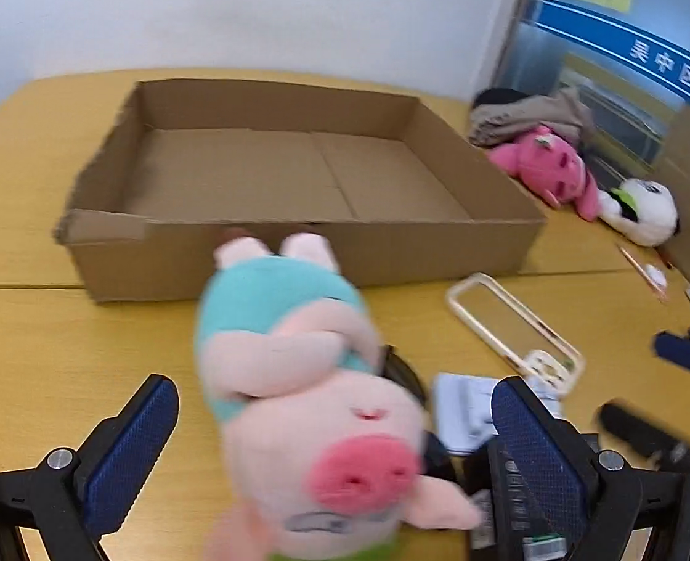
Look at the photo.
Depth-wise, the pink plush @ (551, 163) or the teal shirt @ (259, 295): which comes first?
teal shirt

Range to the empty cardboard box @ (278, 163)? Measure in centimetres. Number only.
46.6

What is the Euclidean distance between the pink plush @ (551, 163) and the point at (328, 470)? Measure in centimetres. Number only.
60.9

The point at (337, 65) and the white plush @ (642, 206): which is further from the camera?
point at (337, 65)

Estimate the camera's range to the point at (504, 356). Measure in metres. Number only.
0.311

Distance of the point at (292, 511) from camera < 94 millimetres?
no

